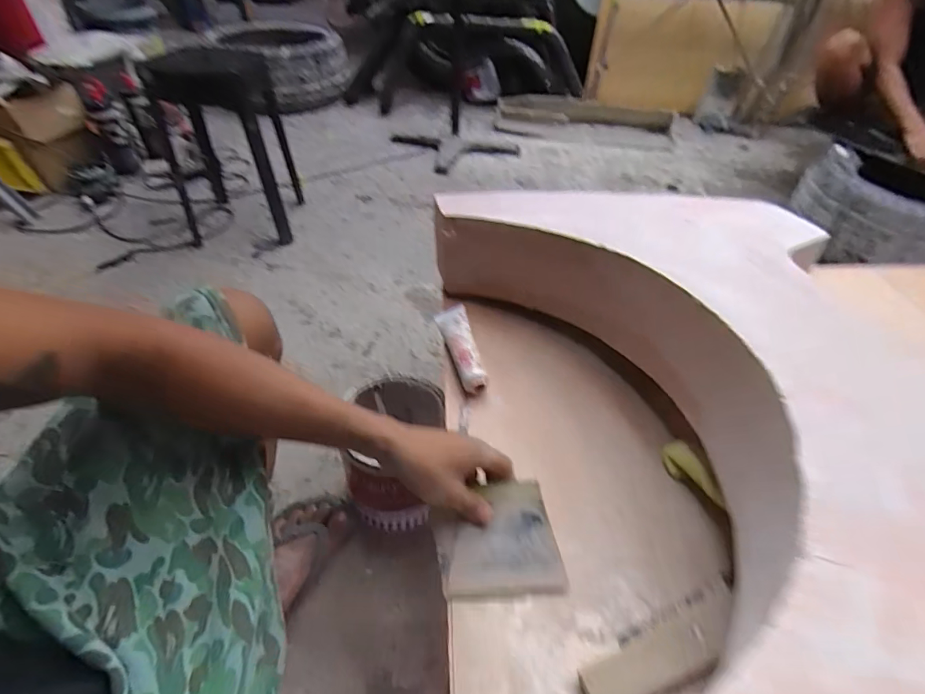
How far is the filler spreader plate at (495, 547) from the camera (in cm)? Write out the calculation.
Edge pixels: (437, 545), (558, 546)
Actual size ≈ 12.0 cm
Size in pixels = sqrt((558 - 437)^2 + (546 - 545)^2) = 121 px
Focal length ≈ 460 px
Distance from the camera = focal length * actual size / size in pixels = 460 * 12.0 / 121 = 45.6 cm
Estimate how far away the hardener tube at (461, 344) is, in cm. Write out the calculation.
Edge pixels: (447, 309), (480, 392)
Actual size ≈ 12.8 cm
Size in pixels = sqrt((480 - 447)^2 + (392 - 309)^2) = 89 px
Distance from the camera = focal length * actual size / size in pixels = 460 * 12.8 / 89 = 66.2 cm
